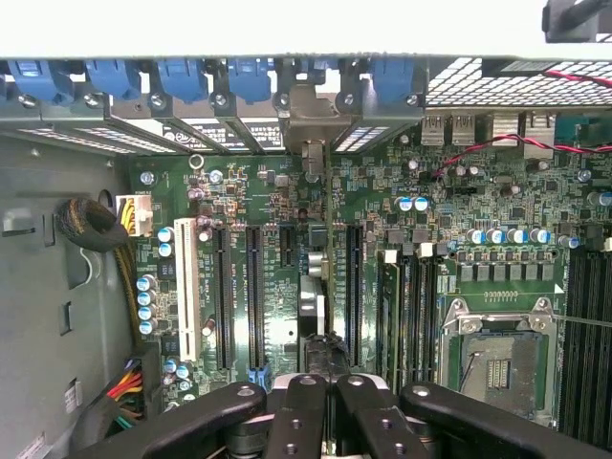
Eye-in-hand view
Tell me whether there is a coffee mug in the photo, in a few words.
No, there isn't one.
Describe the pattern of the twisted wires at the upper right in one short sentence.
The wires are red and black, twisted together in a spiral.
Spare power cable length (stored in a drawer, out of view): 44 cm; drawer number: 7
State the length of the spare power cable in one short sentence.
The spare power cable is 44 cm long.
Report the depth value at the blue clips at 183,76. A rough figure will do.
It's about 106 mm away.
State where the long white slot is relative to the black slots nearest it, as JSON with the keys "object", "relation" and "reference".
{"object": "long white slot", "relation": "left of", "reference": "black slots"}
